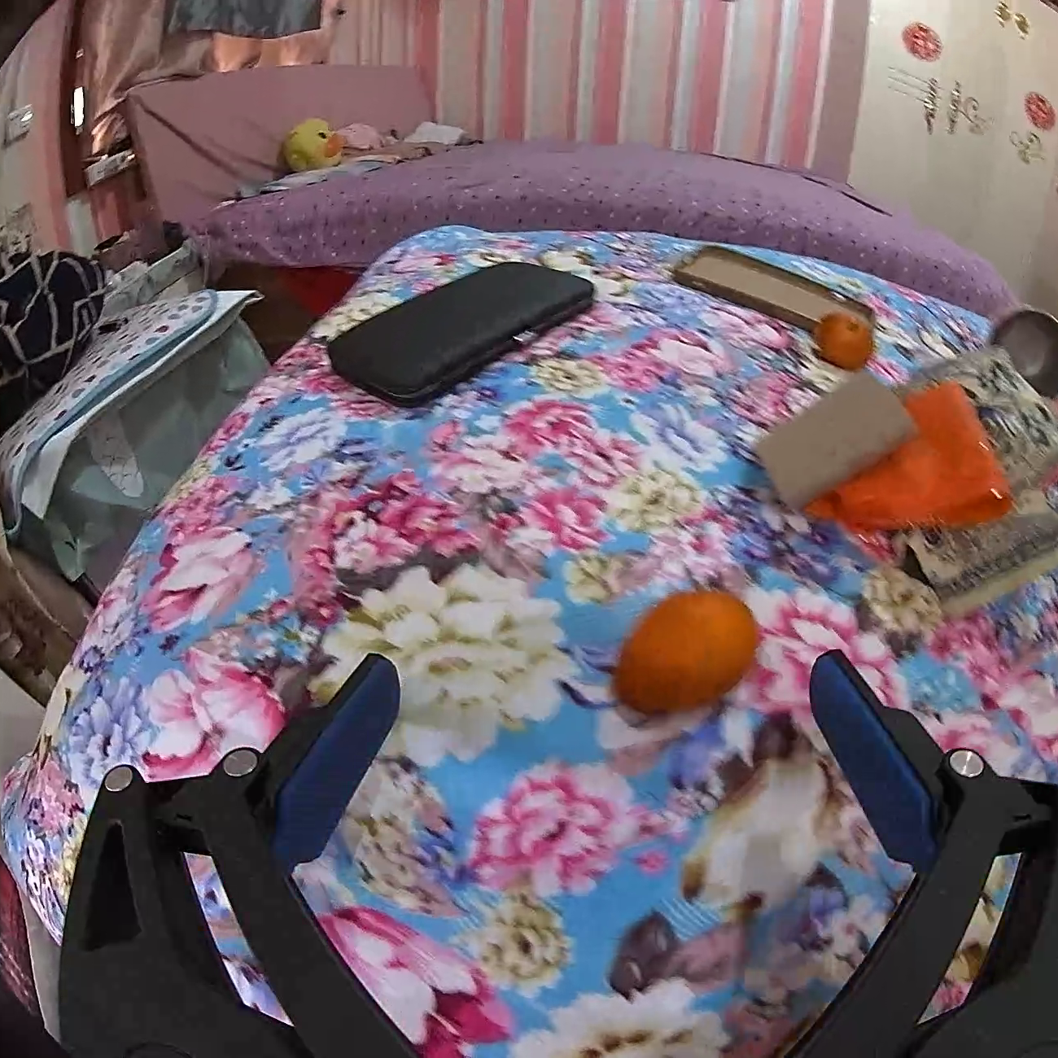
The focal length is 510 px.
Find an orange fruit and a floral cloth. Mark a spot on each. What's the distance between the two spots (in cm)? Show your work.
Orange fruit: pixel (688, 652), depth ~ 11.5 cm
Floral cloth: pixel (439, 522), depth ~ 16.0 cm
Gap in the image plane ~ 8.0 cm
Depth gap = 16.0 - 11.5 = 4.5 cm
Distance = sqrt(gap in the image plane**2 + depth gap**2) = sqrt(8.0**2 + 4.5**2) = 9.2 cm
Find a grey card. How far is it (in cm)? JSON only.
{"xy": [842, 436], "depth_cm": 15.6}
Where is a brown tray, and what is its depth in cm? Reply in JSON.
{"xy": [765, 281], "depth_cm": 33.4}
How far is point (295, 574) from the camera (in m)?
0.137
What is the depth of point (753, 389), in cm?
23.8
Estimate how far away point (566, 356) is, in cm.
24.3
